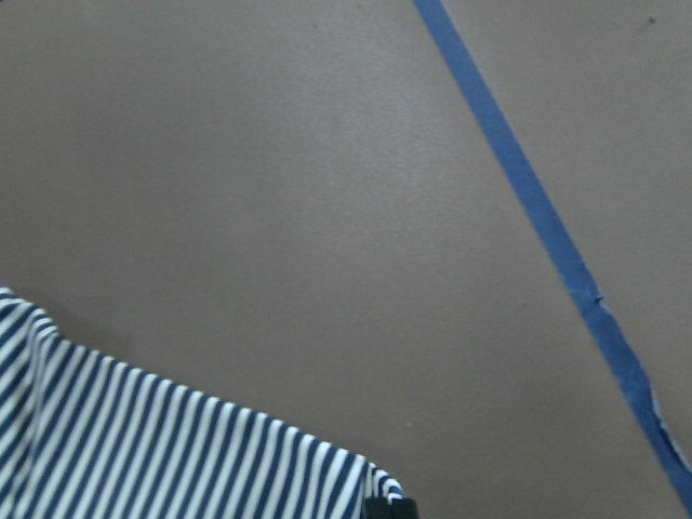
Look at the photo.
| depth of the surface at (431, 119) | 0.199m |
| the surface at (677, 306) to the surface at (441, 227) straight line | 0.086m |
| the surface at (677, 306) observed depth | 0.174m |
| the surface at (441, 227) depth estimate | 0.188m |
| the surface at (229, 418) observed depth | 0.171m |
